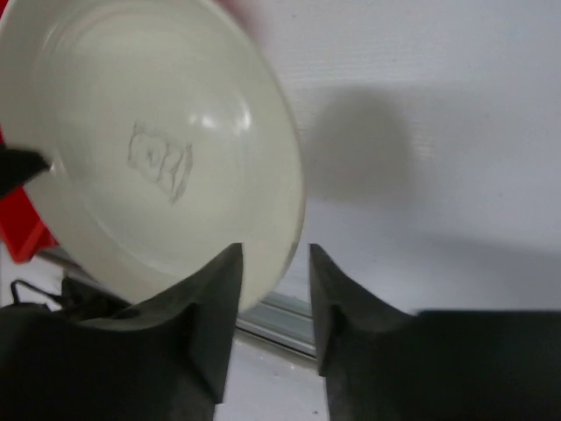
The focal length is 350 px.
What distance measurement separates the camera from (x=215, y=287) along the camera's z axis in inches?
3.82

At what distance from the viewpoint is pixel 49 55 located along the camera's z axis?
190mm

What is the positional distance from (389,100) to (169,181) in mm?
199

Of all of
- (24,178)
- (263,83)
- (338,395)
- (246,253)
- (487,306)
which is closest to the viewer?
(338,395)

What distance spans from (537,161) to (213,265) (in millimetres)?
257

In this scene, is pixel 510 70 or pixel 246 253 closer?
pixel 246 253

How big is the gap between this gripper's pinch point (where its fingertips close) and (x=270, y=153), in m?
0.048

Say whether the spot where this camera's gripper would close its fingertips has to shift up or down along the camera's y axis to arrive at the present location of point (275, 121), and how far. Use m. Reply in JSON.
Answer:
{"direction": "up", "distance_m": 0.059}

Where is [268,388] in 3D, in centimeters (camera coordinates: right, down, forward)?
(-2.2, 19.9, 37.6)

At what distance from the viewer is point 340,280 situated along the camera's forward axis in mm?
100

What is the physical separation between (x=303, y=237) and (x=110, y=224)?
17.7 cm

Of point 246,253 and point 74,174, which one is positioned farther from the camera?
point 74,174

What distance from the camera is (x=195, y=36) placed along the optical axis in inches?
6.17

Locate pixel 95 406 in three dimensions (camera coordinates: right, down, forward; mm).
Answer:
(-26, 26, 45)

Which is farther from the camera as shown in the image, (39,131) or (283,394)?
(283,394)

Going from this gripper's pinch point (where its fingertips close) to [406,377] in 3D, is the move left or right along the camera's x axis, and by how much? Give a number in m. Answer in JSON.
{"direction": "right", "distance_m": 0.019}

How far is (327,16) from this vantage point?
0.316 meters

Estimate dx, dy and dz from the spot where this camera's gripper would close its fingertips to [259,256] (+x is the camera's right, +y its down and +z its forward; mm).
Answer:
(-9, 6, 33)

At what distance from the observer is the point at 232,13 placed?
0.362m

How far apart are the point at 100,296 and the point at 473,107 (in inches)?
20.43

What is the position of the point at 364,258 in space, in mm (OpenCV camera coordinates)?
(70, 47, 320)

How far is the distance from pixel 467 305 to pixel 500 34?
8.41 inches

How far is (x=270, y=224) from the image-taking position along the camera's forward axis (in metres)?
0.176

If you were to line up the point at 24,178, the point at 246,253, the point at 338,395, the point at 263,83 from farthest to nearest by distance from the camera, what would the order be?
the point at 24,178, the point at 246,253, the point at 263,83, the point at 338,395

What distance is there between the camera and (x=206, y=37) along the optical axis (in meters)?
0.154

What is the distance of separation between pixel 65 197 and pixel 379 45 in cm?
27.7

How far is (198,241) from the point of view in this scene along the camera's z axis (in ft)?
0.691
